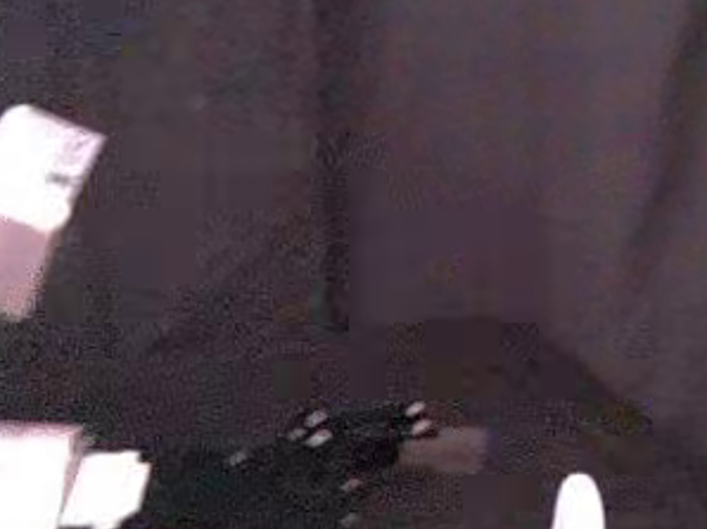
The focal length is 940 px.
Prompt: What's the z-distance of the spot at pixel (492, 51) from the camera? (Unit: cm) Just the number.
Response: 78.3

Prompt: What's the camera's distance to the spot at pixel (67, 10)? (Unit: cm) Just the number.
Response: 73.1

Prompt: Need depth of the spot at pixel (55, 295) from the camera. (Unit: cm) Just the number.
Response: 81.2

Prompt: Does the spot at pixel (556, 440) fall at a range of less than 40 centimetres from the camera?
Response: No.

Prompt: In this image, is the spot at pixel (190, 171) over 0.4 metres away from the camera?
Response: Yes.

